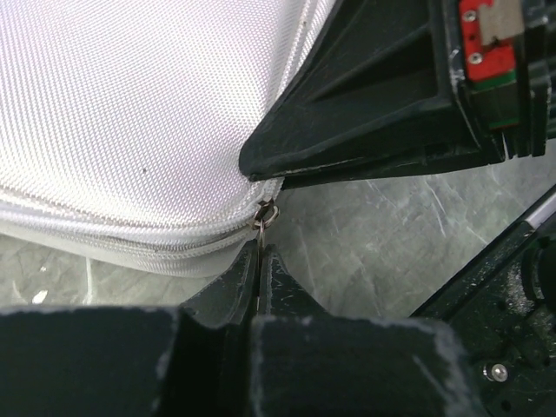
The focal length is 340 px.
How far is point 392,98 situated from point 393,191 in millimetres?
145

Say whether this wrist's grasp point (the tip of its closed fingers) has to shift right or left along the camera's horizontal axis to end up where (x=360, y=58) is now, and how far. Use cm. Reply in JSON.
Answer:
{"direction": "right", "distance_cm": 3.3}

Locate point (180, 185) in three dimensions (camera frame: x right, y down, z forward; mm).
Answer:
(-35, -9, 125)

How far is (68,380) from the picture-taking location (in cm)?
3.0

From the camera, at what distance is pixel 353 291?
21.1cm

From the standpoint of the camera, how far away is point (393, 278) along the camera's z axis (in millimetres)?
217

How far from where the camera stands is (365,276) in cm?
21.5

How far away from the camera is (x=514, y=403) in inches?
7.82

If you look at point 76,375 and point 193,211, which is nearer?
point 76,375

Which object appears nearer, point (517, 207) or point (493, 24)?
point (493, 24)

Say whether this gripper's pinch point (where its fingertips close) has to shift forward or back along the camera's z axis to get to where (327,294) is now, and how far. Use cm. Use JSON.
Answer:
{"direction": "forward", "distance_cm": 5.8}

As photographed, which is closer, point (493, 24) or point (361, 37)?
point (493, 24)

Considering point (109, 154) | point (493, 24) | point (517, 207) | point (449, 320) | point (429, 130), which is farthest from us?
point (517, 207)

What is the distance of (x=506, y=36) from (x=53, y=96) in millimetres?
140

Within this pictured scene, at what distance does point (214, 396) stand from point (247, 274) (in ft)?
0.161

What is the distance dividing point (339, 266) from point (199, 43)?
0.146 m

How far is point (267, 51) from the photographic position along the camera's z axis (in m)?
0.146

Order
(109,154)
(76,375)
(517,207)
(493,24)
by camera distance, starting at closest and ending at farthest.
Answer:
(76,375) < (493,24) < (109,154) < (517,207)

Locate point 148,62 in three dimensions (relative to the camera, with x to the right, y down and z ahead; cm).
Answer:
(-5.2, -6.0, 13.7)

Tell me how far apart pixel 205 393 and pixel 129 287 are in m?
0.159

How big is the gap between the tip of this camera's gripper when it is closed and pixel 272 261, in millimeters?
33

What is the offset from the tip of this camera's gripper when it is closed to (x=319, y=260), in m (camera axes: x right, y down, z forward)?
(0.033, 0.013, 0.064)

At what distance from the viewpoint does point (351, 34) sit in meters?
0.115

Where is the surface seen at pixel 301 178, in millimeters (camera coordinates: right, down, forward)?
(10, -13, 135)

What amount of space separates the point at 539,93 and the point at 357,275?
0.152 m

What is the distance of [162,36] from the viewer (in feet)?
0.470

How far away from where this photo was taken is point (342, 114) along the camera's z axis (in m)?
0.112
